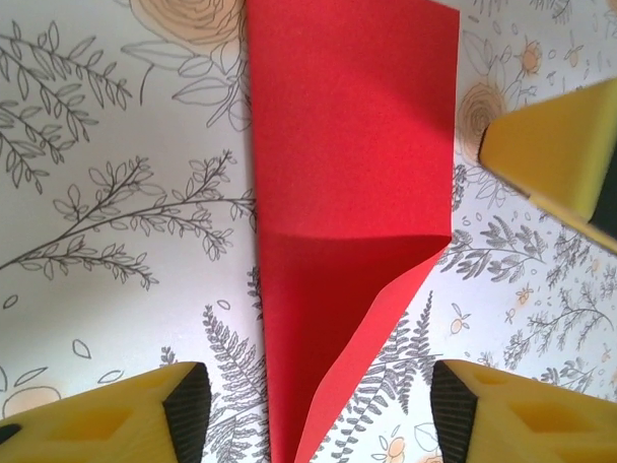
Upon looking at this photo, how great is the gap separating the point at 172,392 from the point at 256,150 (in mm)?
82

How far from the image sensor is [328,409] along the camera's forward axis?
0.526 ft

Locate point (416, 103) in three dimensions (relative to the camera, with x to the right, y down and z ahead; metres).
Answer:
(0.045, -0.054, 0.164)

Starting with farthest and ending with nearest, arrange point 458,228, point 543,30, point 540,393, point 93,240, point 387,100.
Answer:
point 543,30 > point 458,228 > point 387,100 > point 93,240 > point 540,393

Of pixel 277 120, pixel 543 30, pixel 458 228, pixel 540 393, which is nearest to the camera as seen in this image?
pixel 540 393

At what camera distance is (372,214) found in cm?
16.0

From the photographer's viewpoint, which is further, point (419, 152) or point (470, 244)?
point (470, 244)

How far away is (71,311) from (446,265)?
158mm

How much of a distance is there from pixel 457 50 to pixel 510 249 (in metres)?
0.12

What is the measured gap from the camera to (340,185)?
150 mm

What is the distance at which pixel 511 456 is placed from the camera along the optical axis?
2.24 inches

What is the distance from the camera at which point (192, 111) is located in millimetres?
121

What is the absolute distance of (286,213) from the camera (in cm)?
13.9

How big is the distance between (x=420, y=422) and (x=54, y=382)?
0.17m

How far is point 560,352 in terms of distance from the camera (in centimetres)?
27.5

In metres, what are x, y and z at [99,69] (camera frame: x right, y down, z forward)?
(-0.056, -0.044, 0.106)

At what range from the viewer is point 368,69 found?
5.89 inches

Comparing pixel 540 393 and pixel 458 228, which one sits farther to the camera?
pixel 458 228

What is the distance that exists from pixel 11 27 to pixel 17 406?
3.80 inches

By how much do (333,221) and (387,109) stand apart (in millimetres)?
51

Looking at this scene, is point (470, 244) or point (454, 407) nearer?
point (454, 407)

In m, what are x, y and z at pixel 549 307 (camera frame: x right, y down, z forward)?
(0.160, 0.050, 0.257)

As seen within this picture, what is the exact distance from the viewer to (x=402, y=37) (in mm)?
155
